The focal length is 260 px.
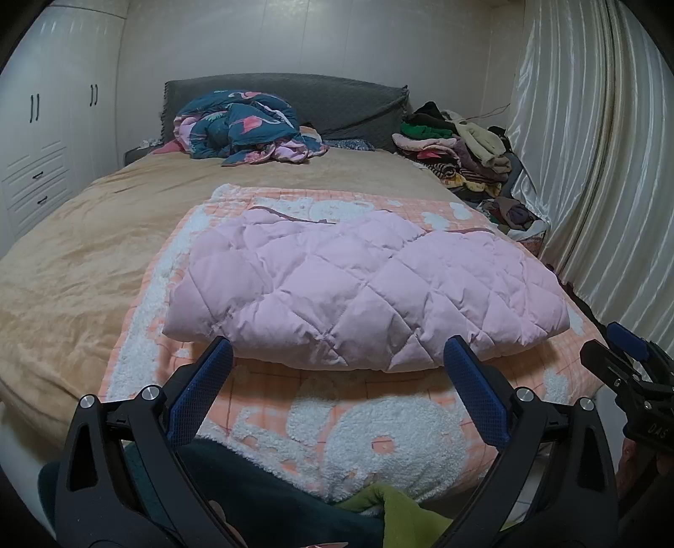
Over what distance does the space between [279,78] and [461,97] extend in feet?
5.83

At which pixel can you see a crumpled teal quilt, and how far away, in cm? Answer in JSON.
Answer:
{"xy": [249, 126], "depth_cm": 111.8}

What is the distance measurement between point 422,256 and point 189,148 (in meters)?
1.52

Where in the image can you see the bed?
(76, 252)

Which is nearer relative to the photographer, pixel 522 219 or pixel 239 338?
pixel 239 338

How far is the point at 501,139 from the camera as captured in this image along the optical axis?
1.68 meters

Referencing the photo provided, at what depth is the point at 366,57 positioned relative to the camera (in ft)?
5.72

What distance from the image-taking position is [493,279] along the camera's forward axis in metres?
0.33

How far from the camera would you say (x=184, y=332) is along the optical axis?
22.4 centimetres

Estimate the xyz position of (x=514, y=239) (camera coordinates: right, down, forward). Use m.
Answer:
(1.175, -0.196, 1.413)

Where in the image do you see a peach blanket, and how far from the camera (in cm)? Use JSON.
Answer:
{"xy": [379, 426], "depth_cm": 25.0}

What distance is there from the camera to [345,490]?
0.661ft

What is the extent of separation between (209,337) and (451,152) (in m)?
1.96

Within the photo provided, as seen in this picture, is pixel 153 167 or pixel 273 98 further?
pixel 273 98

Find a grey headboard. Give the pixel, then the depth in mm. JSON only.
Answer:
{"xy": [337, 100], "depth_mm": 1817}

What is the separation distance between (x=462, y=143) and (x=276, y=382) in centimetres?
200.2

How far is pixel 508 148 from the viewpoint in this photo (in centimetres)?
166.3

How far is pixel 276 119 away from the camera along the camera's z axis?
1.26 m

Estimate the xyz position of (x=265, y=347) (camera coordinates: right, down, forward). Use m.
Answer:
(-0.068, 0.075, 0.230)

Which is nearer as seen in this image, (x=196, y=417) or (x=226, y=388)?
(x=196, y=417)

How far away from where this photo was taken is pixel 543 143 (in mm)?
1357

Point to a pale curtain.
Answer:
(590, 168)
